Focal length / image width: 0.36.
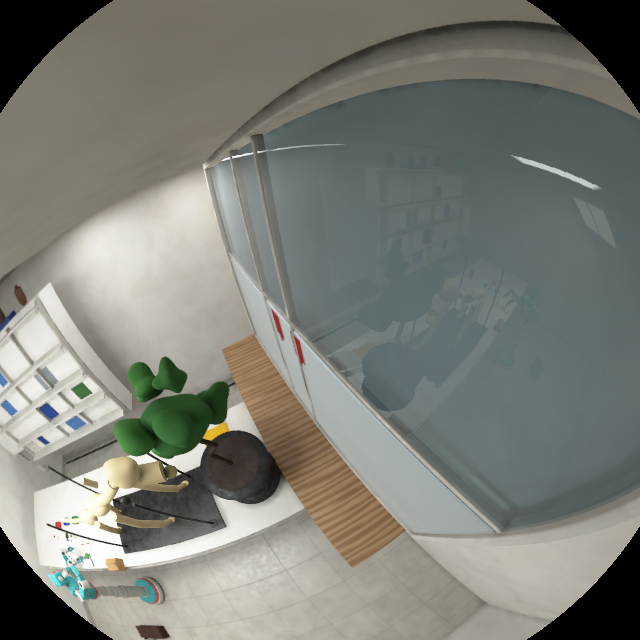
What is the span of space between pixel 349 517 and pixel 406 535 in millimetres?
1132

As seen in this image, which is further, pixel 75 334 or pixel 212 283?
pixel 212 283

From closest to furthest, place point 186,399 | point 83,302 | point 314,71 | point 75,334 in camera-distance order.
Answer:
1. point 314,71
2. point 186,399
3. point 75,334
4. point 83,302

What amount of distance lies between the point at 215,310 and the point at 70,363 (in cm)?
185.1

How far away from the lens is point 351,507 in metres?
1.138

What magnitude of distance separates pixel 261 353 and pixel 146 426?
5.537 ft

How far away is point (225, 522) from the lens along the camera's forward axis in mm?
1093

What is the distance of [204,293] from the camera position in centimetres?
243.6

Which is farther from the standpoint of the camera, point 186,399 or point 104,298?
point 104,298

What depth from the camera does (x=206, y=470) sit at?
1.126 m

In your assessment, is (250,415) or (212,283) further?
(212,283)

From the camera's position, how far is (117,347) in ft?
6.585

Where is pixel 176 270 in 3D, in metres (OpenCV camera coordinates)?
(-1.551, -0.535, 2.109)

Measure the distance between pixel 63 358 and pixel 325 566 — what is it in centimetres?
315.5

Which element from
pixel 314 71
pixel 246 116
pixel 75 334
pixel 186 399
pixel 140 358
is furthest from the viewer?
pixel 140 358

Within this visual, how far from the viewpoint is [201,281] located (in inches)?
92.33

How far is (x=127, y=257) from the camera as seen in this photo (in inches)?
67.02

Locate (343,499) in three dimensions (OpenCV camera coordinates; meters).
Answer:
(0.155, 1.186, 1.189)

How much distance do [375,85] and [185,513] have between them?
2.313m

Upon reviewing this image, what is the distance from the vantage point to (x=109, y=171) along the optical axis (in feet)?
1.155

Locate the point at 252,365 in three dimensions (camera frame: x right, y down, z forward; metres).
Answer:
(-0.677, 0.456, 2.205)

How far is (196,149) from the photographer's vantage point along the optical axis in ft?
2.080

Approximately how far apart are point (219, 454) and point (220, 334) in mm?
1868
